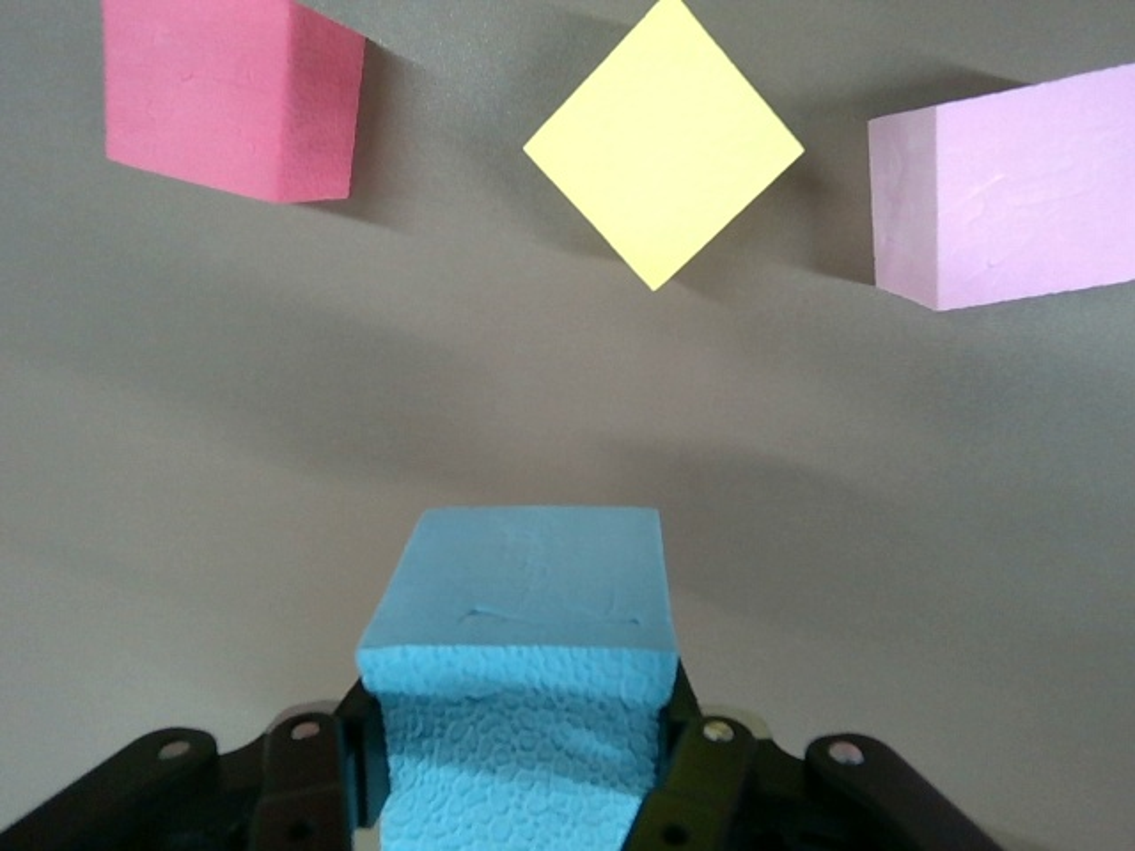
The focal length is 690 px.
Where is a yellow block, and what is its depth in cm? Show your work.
Location: (664, 146)
Opposite edges: (584, 215), (736, 71)
Span in the image = sqrt((736 - 584)**2 + (215 - 71)**2) = 209 px
Actual span ~ 6.0 cm
Depth = focal length * actual span / span in the image = 690 * 6.0 / 209 = 19.8 cm
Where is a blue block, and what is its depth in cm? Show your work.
Location: (518, 648)
Opposite edges: (362, 679), (673, 679)
Span in the image = 673 - 362 = 311 px
Actual span ~ 5.7 cm
Depth = focal length * actual span / span in the image = 690 * 5.7 / 311 = 12.6 cm
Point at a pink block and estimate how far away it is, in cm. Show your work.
Location: (1002, 194)
Opposite edges: (993, 96), (1024, 297)
Span in the image = sqrt((1024 - 993)**2 + (297 - 96)**2) = 203 px
Actual span ~ 6.1 cm
Depth = focal length * actual span / span in the image = 690 * 6.1 / 203 = 20.7 cm
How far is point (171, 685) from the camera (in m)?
0.38
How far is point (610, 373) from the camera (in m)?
0.29
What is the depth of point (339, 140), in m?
0.26
